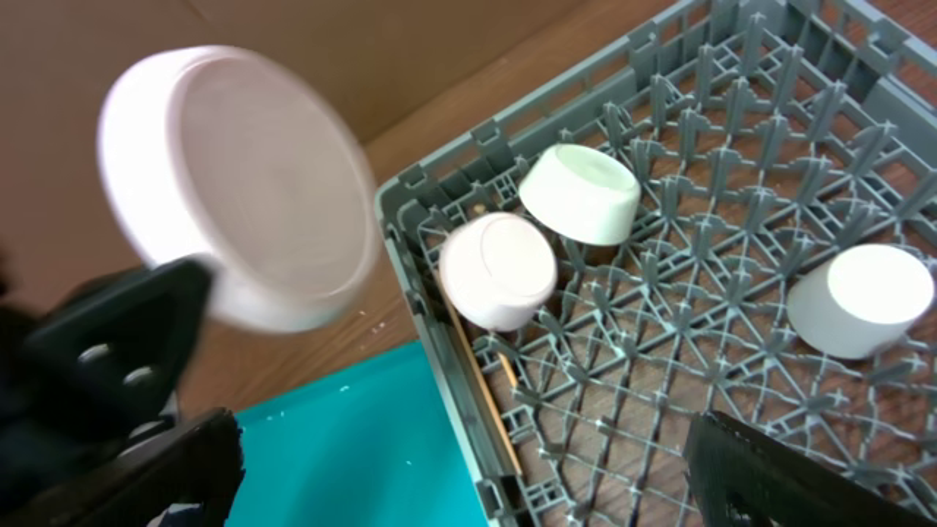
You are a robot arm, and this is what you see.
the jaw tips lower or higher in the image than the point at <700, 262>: lower
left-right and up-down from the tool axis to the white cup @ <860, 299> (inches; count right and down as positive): [10.7, 3.5]
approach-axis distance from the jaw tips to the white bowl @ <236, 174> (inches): 6.5
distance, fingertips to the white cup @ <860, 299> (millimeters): 358
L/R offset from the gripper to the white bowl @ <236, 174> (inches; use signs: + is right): -4.6
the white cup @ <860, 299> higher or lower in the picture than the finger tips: higher
